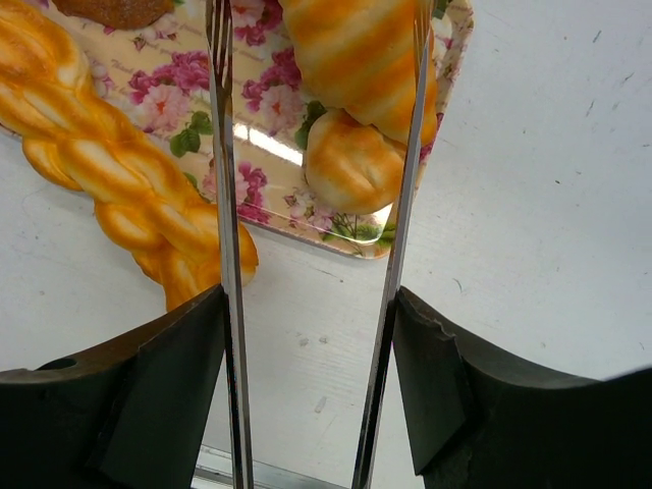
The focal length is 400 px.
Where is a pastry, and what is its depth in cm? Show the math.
Pixel: (83, 145)
Opposite edges: (59, 185), (131, 123)
Size in the image = √((131 - 59)² + (185 - 123)²) = 95 px
True size ≈ 5.9 cm
Depth = focal length × true size / size in the image = 400 × 5.9 / 95 = 24.8 cm
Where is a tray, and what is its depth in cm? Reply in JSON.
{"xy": [150, 70], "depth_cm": 27.6}
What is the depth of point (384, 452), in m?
0.325
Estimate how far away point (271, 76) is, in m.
0.288
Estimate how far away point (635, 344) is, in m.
0.356
